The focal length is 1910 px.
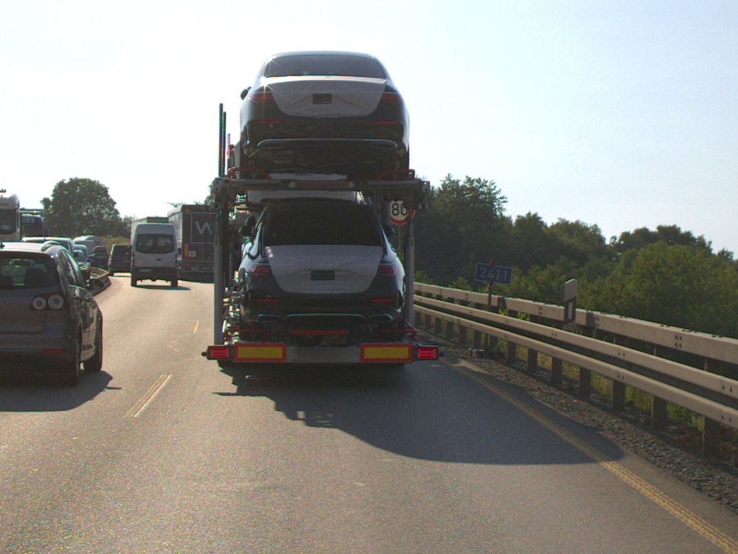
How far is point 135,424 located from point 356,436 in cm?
201

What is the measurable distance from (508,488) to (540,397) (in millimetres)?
7584

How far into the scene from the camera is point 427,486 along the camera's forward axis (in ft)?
41.2

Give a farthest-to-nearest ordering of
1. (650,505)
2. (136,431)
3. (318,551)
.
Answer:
(136,431) > (650,505) > (318,551)

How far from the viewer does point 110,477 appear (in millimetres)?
12758

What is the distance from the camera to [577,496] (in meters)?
12.0

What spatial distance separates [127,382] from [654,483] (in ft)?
32.9

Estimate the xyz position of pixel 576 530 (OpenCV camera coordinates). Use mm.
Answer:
(1151, 1397, 10619)

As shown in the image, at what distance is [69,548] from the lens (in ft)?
32.0

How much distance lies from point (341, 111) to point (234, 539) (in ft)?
34.6

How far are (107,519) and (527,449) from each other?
477 cm

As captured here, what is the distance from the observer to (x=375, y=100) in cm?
2023

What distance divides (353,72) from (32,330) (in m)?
4.33

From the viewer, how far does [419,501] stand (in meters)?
11.6

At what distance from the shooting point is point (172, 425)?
54.0 ft

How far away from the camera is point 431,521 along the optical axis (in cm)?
1095

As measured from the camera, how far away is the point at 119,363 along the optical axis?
2492 centimetres

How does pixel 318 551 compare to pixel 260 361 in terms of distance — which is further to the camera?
pixel 260 361

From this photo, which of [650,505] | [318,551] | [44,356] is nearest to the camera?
[318,551]

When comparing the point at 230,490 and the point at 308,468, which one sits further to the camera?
the point at 308,468

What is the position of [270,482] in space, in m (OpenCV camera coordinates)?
(-0.65, 1.35, 12.66)

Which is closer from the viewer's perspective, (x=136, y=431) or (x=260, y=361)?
(x=136, y=431)

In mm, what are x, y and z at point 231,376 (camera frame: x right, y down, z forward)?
(-1659, 1194, 23068)
